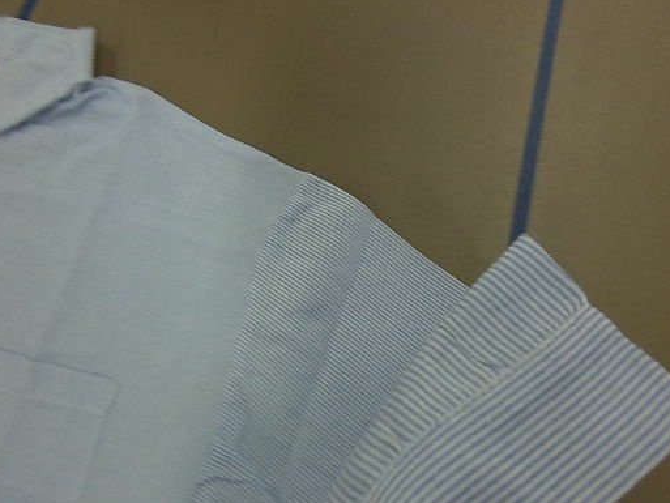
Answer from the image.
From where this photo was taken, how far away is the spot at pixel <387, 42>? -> Around 46.7 centimetres
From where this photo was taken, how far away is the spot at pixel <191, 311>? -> Around 40.6 centimetres
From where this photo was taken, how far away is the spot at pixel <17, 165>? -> Around 45.3 centimetres
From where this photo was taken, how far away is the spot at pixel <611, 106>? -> Around 43.5 centimetres
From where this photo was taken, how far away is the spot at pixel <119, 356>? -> Around 39.4 centimetres
